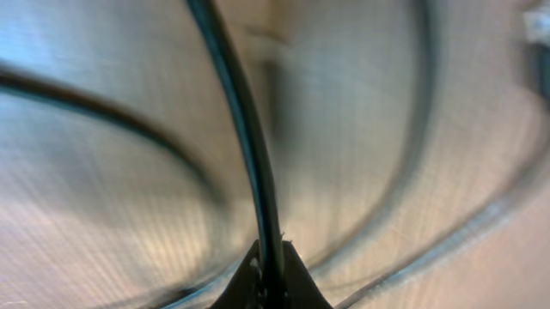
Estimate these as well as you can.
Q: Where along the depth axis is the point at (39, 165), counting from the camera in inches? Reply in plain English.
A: The point at (39, 165) has a depth from the camera of 3.5 in.
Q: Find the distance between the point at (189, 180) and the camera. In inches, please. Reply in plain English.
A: The point at (189, 180) has a depth from the camera of 3.8 in.
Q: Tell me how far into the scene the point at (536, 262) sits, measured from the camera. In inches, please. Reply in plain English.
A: The distance between the lens and the point at (536, 262) is 7.0 in.
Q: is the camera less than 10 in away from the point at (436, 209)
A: Yes
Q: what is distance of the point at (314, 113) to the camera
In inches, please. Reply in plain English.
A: The camera sees the point at (314, 113) at a depth of 3.6 in.
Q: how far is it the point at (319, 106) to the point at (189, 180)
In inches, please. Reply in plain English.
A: As the crow flies, the point at (319, 106) to the point at (189, 180) is 2.0 in.
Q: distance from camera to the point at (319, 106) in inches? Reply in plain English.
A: The depth of the point at (319, 106) is 3.6 in.
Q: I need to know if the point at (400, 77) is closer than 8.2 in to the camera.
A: Yes
